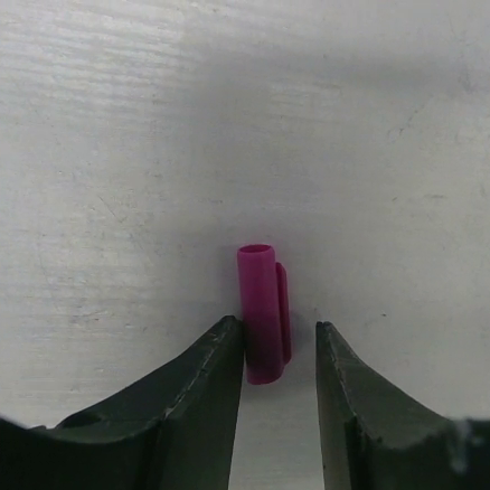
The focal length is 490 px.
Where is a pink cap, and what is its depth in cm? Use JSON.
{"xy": [265, 302], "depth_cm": 14.1}
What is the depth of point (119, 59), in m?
0.124
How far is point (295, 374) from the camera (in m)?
0.160
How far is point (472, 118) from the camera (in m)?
0.142
